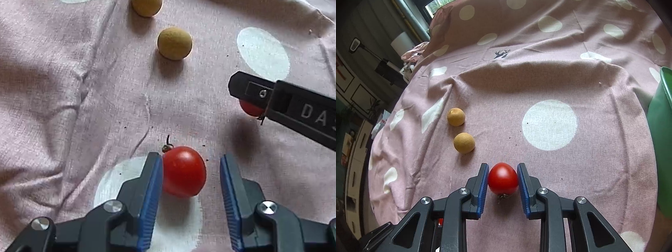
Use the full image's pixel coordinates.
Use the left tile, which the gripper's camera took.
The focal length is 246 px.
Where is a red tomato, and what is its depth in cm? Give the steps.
Location: (184, 172)
Edges: (184, 145), (184, 198)
Size in the image = 198 - 145 = 53 px
Actual size ≈ 2.7 cm
Depth = focal length × actual size / size in the image = 246 × 2.7 / 53 = 12.5 cm
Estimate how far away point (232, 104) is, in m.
0.193
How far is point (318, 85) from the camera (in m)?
0.245
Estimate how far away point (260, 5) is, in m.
0.264
